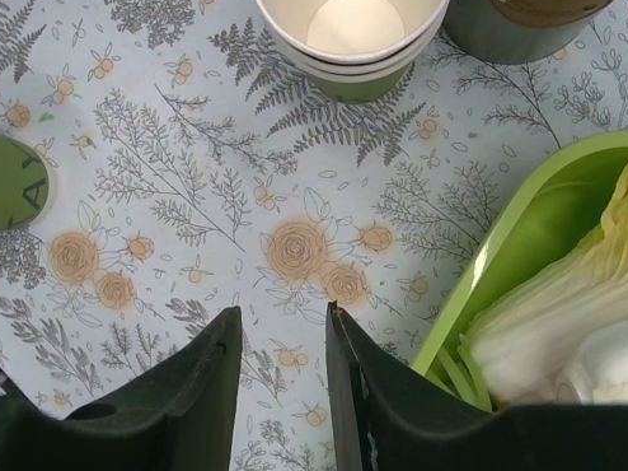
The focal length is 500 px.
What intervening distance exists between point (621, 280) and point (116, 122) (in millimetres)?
337

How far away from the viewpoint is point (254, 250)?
14.09 inches

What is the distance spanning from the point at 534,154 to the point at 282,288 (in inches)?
7.58

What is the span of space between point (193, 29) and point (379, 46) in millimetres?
140

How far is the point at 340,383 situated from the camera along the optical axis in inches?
4.29

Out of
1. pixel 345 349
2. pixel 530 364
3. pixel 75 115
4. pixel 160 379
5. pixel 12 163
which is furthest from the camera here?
pixel 75 115

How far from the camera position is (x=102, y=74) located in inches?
14.42

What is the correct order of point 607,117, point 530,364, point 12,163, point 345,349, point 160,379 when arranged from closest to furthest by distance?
1. point 160,379
2. point 345,349
3. point 530,364
4. point 12,163
5. point 607,117

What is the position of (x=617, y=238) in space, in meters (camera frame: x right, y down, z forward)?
(0.159, 0.002, 0.268)

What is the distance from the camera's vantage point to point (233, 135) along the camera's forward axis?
1.175 ft

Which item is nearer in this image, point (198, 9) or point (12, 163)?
point (12, 163)

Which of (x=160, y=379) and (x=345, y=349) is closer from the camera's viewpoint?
(x=160, y=379)

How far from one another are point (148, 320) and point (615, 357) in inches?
11.60

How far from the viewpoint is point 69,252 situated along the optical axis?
0.371 m

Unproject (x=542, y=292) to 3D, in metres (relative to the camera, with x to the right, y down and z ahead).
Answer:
(0.125, 0.031, 0.279)

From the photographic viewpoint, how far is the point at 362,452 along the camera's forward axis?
3.01 inches

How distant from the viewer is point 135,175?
0.365 meters

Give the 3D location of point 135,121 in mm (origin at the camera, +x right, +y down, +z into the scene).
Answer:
(-132, -84, 364)

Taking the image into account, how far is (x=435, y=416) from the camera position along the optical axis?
7.2cm

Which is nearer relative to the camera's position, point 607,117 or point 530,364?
point 530,364

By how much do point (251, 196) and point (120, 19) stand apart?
6.45 inches

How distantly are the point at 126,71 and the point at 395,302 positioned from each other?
0.844ft

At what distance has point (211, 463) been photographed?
0.299 feet
